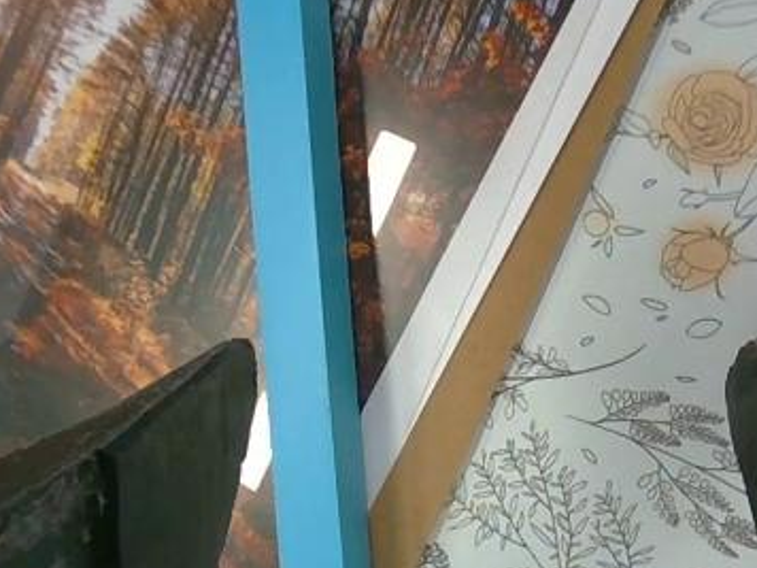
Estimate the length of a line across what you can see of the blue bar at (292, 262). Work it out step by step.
Real span ~ 2.4 cm
Endpoints: (258, 265), (345, 258)
Apparent span = sqrt((345 - 258)**2 + (265 - 258)**2) = 87 px
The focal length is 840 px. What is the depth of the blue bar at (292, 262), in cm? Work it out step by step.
Distance from the camera = focal length * real span / apparent span = 840 * 2.4 / 87 = 23.2 cm
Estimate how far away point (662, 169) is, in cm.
23.7
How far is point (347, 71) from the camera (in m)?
0.25
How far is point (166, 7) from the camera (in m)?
0.26
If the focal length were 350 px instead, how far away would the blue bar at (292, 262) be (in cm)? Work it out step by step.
Distance from the camera = focal length * real span / apparent span = 350 * 2.4 / 87 = 9.7 cm
